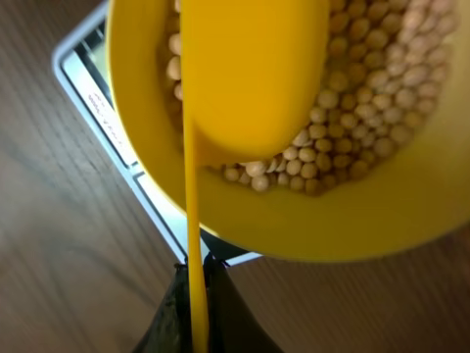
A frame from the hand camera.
What's the horizontal offset of the yellow plastic measuring spoon seen at (255, 40) from the tool tip in this view? -> 1.9 cm right.
For alignment with the yellow plastic measuring spoon seen at (255, 40), how much vertical motion in the tool frame does the gripper need? -> 6.8 cm up.
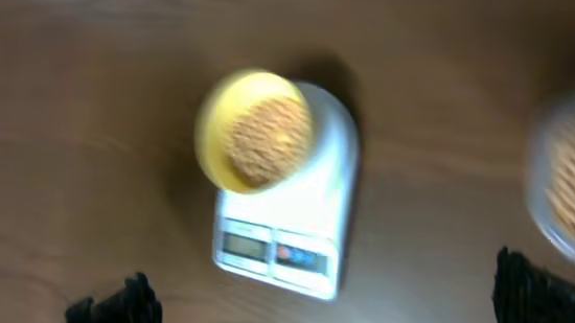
What's the horizontal offset of the scale seen at (280, 225) from the tool tip in this view? -> 3.7 cm left.
For alignment with the yellow bowl seen at (252, 86), how much vertical motion in the tool frame does the gripper need? -> 1.2 cm up.
